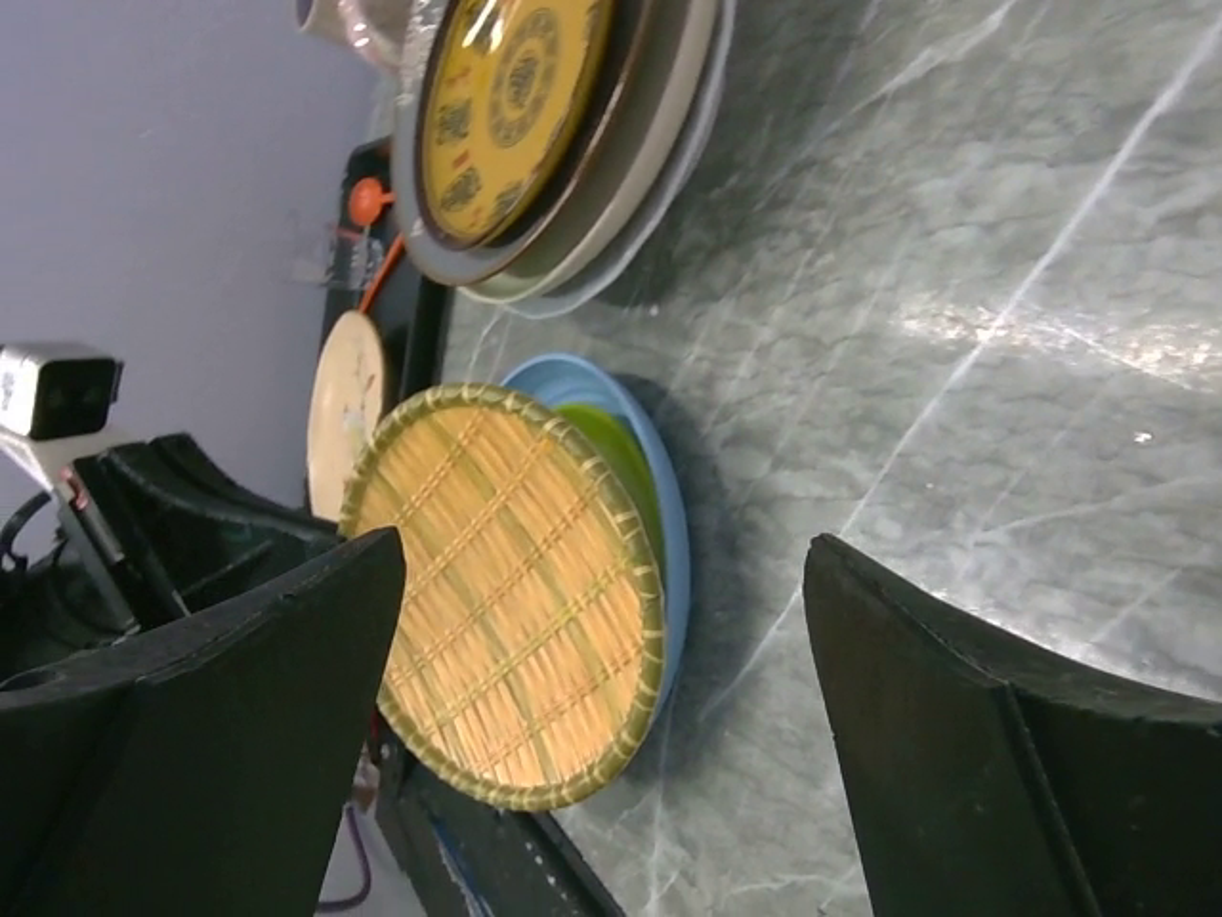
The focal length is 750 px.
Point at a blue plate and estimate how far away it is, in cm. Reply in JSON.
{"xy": [558, 381], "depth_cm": 36.6}
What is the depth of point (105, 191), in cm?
63.9
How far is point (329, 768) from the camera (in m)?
0.113
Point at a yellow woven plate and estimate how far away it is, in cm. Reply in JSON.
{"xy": [524, 669], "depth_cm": 32.1}
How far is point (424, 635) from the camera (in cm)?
34.9
